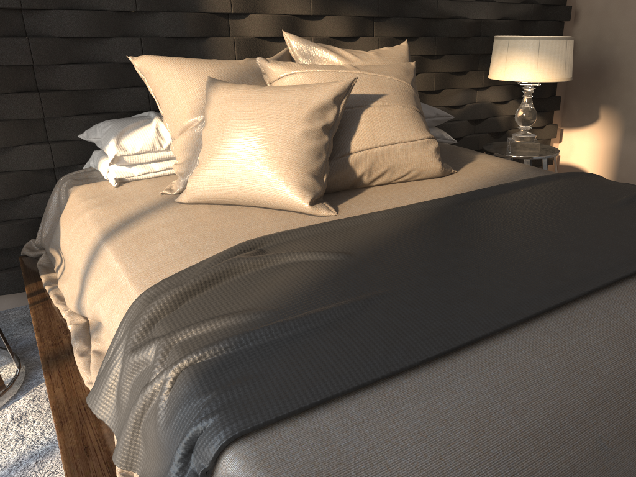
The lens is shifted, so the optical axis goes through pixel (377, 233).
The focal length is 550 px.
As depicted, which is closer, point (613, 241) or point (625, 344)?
point (625, 344)

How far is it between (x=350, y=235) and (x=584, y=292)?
1.89ft

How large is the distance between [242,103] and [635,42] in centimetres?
293

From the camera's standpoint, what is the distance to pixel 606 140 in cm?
385

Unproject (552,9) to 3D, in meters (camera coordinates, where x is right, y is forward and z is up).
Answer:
(1.16, 3.64, 1.49)

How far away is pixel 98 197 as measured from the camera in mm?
1878

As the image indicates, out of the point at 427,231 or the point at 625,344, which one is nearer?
the point at 625,344

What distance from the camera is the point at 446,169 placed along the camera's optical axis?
201cm

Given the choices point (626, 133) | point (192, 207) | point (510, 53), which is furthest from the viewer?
point (626, 133)

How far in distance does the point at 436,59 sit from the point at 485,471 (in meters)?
2.78

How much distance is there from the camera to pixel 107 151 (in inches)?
76.6

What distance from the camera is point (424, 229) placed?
144cm

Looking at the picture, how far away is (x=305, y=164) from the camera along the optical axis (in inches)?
62.7

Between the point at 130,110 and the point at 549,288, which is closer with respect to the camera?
the point at 549,288

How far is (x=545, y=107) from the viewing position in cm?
388

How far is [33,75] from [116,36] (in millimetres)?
346

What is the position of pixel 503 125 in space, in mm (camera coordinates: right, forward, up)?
(835, 3638, 719)

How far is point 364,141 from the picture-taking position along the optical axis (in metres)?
1.80

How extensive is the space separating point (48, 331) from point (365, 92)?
4.11 ft

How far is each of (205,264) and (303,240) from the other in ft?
0.80

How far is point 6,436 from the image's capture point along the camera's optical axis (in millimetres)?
1608

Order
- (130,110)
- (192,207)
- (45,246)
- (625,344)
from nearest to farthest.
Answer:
(625,344) < (192,207) < (45,246) < (130,110)

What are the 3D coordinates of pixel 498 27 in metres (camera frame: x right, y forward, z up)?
(0.75, 3.39, 1.27)
